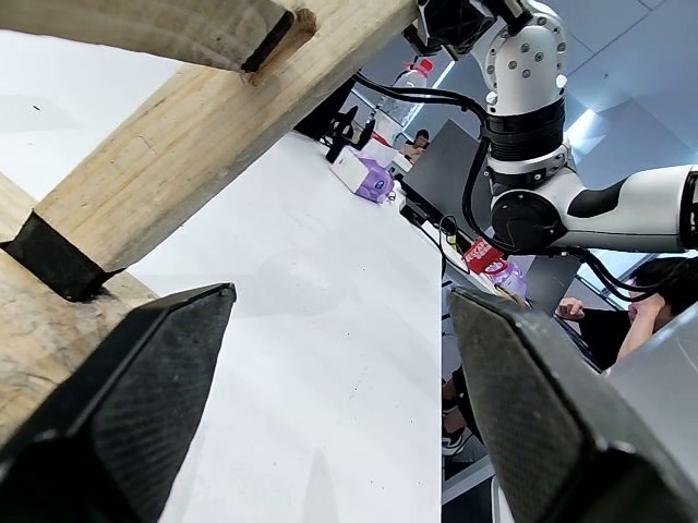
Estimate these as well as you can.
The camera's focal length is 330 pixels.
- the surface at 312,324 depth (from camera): 26.2 centimeters
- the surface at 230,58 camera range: 9.5 centimeters
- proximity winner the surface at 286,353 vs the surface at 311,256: the surface at 286,353
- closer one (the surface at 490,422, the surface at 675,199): the surface at 490,422
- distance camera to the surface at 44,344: 10.6 centimeters
